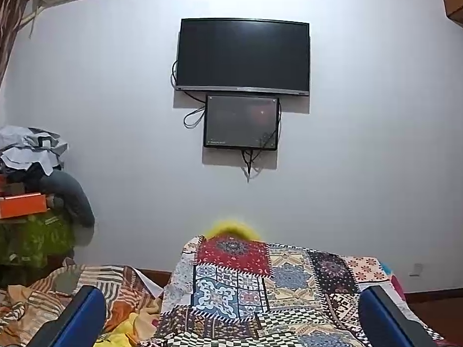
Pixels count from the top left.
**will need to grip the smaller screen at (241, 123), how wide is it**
0.40 metres

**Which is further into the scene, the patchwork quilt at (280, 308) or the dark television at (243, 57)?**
the dark television

